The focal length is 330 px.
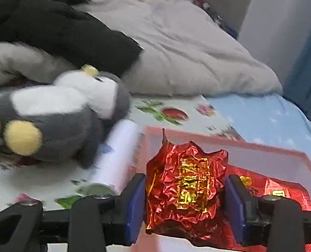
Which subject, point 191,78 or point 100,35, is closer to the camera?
point 100,35

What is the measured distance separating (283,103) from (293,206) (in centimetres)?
108.2

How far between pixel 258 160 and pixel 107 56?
0.384 m

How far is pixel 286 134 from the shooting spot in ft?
2.929

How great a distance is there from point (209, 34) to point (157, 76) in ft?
1.699

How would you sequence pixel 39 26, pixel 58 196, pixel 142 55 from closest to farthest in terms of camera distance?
pixel 58 196, pixel 39 26, pixel 142 55

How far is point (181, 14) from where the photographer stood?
1.309m

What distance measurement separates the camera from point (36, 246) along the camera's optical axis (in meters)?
0.083

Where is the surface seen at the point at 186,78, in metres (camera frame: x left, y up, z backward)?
(-0.084, 0.132, -0.904)

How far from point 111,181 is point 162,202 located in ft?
1.182

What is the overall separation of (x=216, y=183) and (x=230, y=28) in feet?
7.054

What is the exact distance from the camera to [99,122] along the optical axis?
605 mm

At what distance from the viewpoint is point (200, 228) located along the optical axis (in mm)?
138

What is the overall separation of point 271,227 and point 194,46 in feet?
3.568

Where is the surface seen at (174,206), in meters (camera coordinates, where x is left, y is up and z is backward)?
(-0.008, -0.035, -0.142)

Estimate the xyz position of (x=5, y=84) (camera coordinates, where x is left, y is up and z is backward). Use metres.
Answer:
(0.344, 0.089, -0.699)

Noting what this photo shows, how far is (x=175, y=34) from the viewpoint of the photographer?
1.139 metres

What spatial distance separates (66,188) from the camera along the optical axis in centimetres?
52.5

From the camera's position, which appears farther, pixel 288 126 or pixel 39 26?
pixel 288 126

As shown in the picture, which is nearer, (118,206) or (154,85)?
(118,206)

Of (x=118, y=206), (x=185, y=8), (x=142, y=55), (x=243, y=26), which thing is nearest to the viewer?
(x=118, y=206)

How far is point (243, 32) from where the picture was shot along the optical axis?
6.860ft

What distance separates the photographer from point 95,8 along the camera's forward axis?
1.118 m
